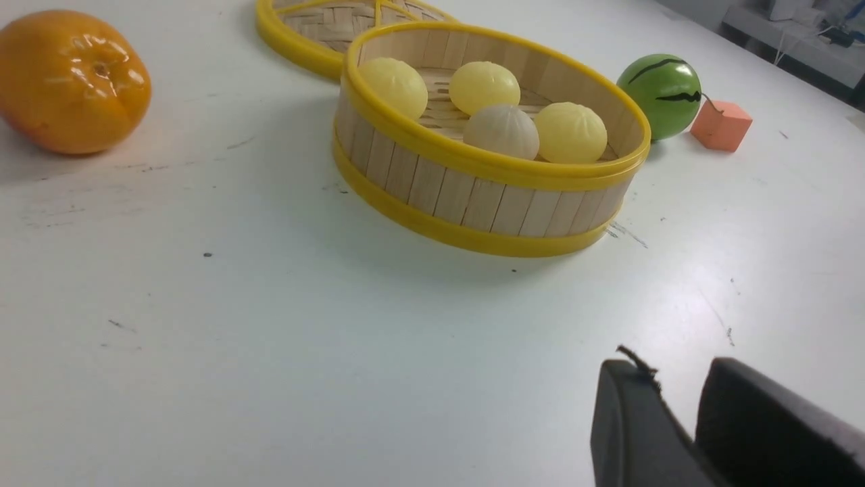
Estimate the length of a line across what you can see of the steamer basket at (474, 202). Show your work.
Actual size ≈ 19.9 cm
Opposite edges: (338, 98), (631, 182)
Apparent size = √((631 - 338)² + (182 - 98)²) = 305 px
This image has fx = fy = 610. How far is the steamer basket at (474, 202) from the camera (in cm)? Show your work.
Depth = focal length × actual size / apparent size = 610 × 19.9 / 305 = 39.8 cm
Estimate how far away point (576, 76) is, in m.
0.505
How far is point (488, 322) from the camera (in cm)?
34.0
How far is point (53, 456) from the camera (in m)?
0.230
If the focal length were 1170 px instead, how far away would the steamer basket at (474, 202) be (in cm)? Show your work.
Depth = focal length × actual size / apparent size = 1170 × 19.9 / 305 = 76.3 cm
